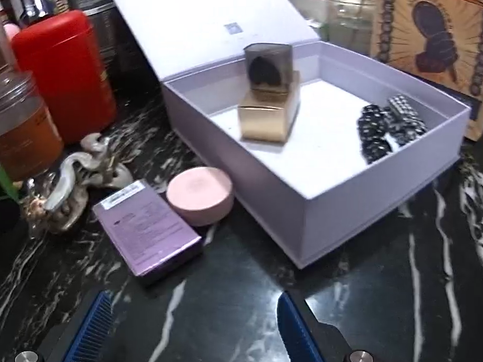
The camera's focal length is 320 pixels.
Operator: Which side border of the image, right or left, has less space between it and the red canister at 58,48?
A) left B) right
Robot: A
Operator: Leave the leftmost of the two items and take the other. Which one gets taken, the purple pack at 152,238 or the red canister at 58,48?
A) the red canister B) the purple pack
Robot: B
Operator: If the photo were flipped upside down, which of the red canister at 58,48 or the pink round compact at 199,193 would end up nearer the top edge?
A) the red canister B) the pink round compact
Robot: B
